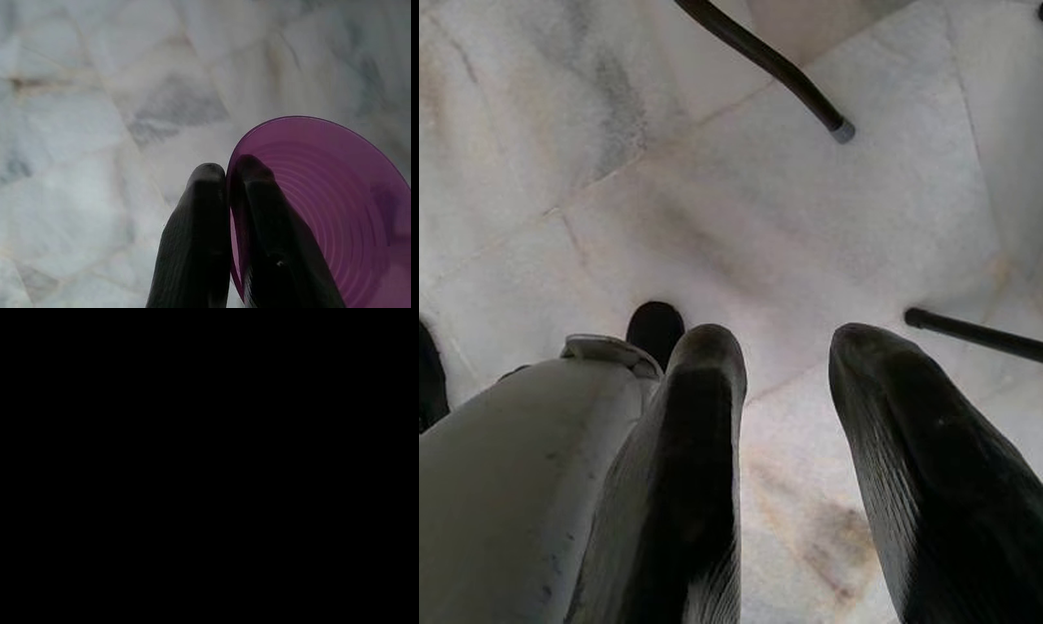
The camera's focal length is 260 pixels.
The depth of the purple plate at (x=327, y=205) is 135 mm.
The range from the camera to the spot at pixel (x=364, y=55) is 744 mm.
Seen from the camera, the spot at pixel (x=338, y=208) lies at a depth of 134 mm.
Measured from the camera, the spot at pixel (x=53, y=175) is 754 mm away.
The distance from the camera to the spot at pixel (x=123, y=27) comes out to 763 mm.
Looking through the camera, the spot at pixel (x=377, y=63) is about 743 mm away.
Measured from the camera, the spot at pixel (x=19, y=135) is 780 mm away.
